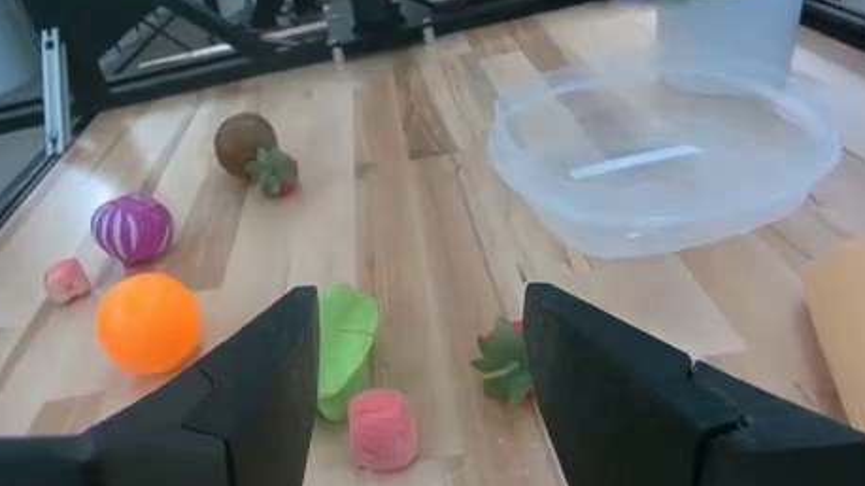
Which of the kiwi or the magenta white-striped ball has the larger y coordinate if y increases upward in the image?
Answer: the kiwi
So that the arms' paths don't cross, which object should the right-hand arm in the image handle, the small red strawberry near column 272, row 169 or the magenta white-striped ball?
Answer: the small red strawberry
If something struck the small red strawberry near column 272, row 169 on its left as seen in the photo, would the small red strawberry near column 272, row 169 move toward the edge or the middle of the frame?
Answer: the middle
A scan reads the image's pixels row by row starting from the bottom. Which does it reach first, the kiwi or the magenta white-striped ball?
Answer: the magenta white-striped ball
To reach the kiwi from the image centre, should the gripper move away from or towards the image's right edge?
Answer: away from
